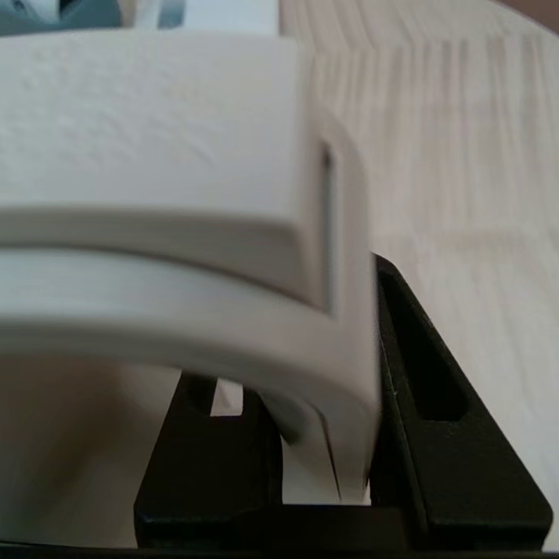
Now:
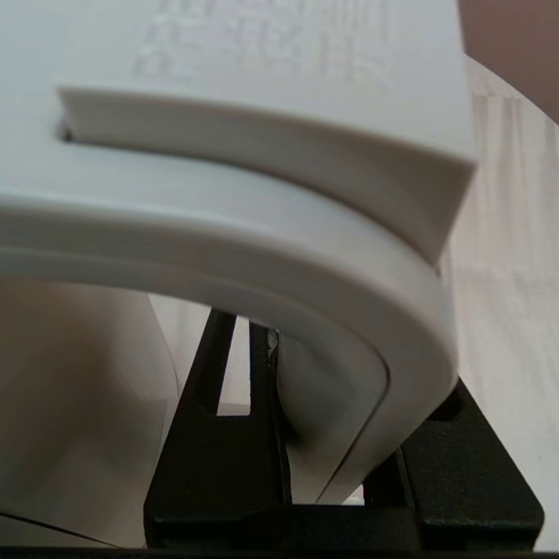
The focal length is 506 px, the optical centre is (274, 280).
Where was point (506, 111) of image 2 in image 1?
[526, 49]
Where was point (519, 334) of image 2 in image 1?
[558, 293]
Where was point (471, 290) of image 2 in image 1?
[502, 252]
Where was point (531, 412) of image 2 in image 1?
out of view
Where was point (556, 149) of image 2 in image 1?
out of view
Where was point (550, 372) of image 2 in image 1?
out of view
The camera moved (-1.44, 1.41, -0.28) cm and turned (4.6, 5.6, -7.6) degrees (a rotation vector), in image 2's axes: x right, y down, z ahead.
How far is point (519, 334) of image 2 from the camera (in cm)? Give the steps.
In image 1: (558, 293)
Lens distortion: small
With the camera's turn undone = (558, 293) rotated by (-4.6, -5.6, 7.6) degrees = (492, 365)
Parallax in y = 365 - 334 = 31 px
Pixels from centre = 365 - 280 = 85 px
Depth = (focal length * move down - pixels from centre * move ahead) / parallax = (506 * 1.41 - 85 * (-0.28)) / 31 = (713.46 - (-23.8)) / 31 = 737.26 / 31 = 23.8 cm
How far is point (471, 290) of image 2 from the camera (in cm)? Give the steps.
In image 1: (502, 252)
Lens distortion: small
With the camera's turn undone = (502, 252) rotated by (-4.6, -5.6, 7.6) degrees = (444, 319)
Parallax in y = 319 - 290 = 29 px
Pixels from centre = 319 - 280 = 39 px
Depth = (focal length * move down - pixels from centre * move ahead) / parallax = (506 * 1.41 - 39 * (-0.28)) / 29 = (713.46 - (-10.92)) / 29 = 724.38 / 29 = 25.0 cm
